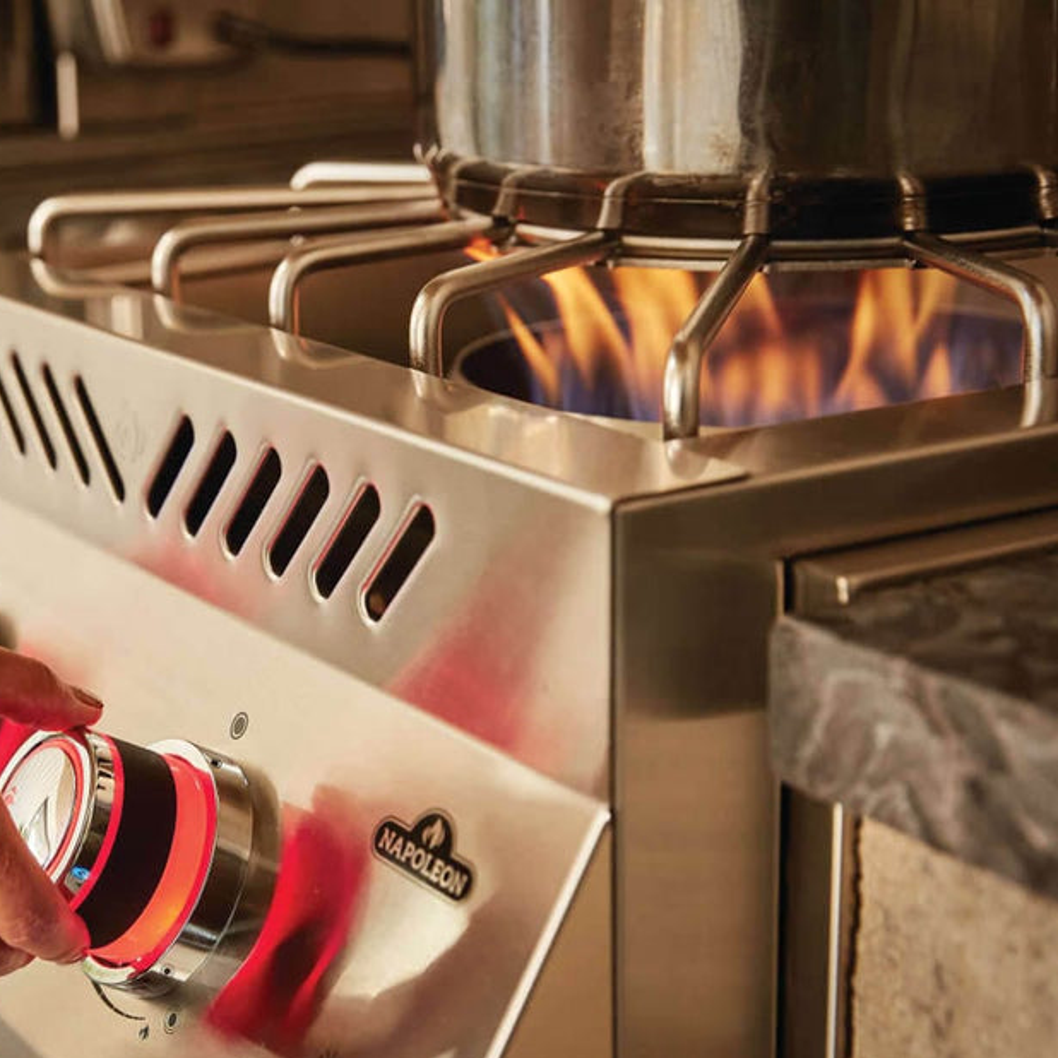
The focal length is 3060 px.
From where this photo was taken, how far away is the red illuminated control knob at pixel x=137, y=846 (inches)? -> 24.4 in, roughly.
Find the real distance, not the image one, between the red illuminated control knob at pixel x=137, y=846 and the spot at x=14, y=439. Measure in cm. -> Estimated: 15.4 cm.
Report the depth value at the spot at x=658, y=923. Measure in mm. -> Looks like 567 mm.
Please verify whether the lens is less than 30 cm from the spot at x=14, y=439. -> No.
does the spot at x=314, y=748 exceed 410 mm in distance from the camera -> Yes.
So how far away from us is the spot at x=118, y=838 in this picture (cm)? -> Looks like 61.9 cm.
